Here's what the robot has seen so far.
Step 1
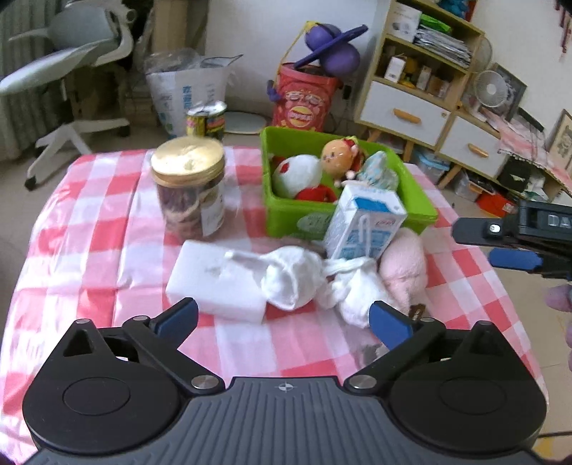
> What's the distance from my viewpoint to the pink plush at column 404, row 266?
27.5 centimetres
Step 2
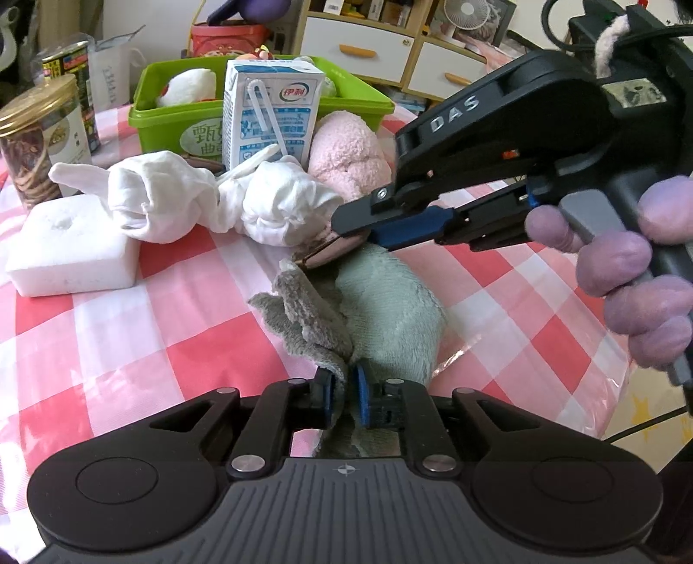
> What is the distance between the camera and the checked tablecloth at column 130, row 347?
15.1 centimetres
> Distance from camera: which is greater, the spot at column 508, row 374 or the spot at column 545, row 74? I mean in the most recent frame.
the spot at column 508, row 374
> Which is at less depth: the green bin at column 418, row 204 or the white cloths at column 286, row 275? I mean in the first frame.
the white cloths
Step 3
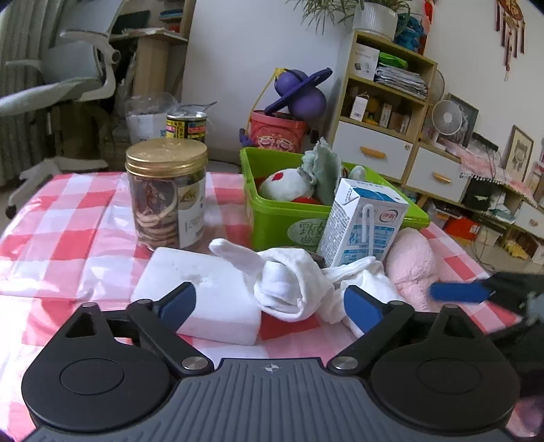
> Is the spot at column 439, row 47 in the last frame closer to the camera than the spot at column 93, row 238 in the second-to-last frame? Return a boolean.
false
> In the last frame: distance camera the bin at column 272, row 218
26.1 centimetres
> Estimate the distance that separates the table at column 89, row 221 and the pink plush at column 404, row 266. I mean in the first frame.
41.8 centimetres
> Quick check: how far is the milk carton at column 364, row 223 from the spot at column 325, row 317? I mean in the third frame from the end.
10.8 centimetres
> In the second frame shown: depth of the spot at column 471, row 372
19.1 centimetres
